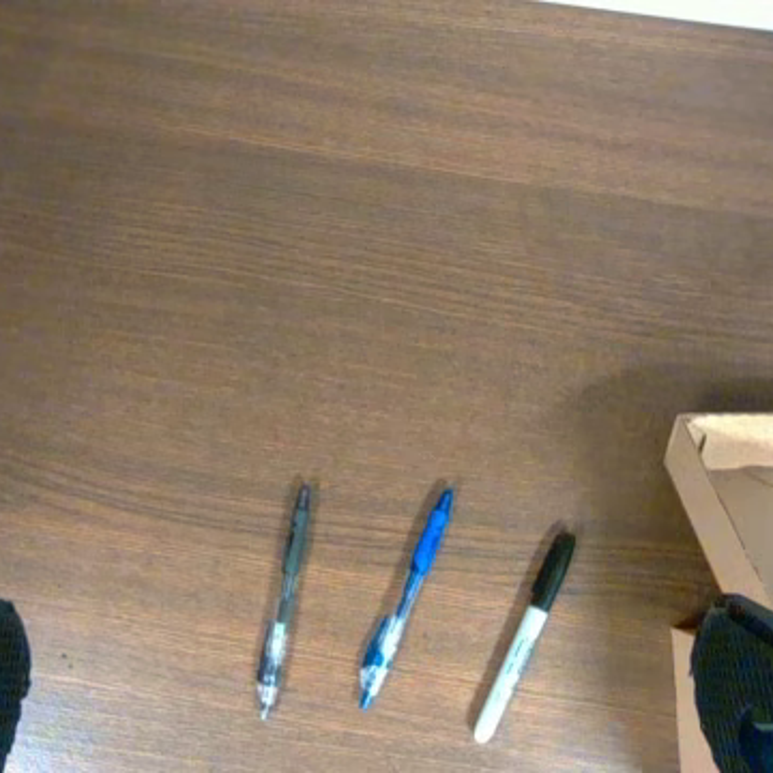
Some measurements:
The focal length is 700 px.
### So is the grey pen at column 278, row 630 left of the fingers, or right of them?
Left.

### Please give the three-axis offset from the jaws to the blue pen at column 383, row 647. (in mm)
Right 9 mm; down 262 mm; forward 246 mm.

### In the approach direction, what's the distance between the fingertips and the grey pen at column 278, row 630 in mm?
253 mm.

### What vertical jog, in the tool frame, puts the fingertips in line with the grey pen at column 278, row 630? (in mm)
Down 256 mm.

